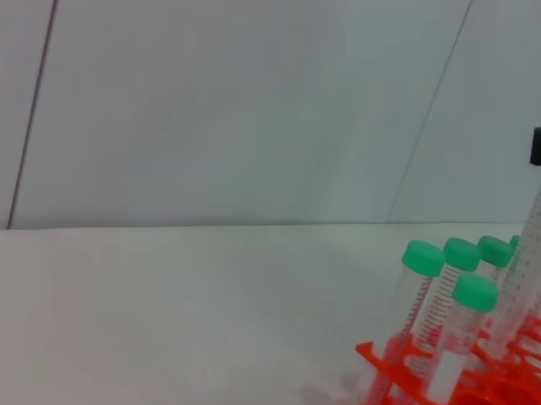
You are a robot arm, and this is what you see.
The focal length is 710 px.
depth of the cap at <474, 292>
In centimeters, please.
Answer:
Maybe 33.9 centimeters.
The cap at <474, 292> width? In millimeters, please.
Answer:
20 millimeters
